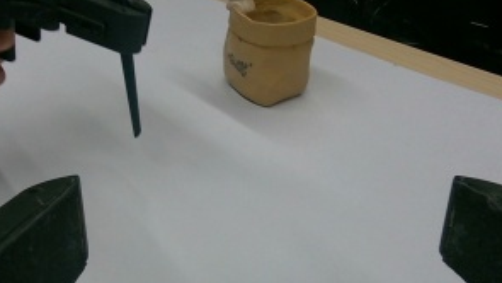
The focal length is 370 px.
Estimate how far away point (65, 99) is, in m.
0.35
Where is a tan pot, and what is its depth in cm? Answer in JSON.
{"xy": [269, 33], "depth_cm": 28.7}
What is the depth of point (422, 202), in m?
0.24
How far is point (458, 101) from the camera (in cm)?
33.5
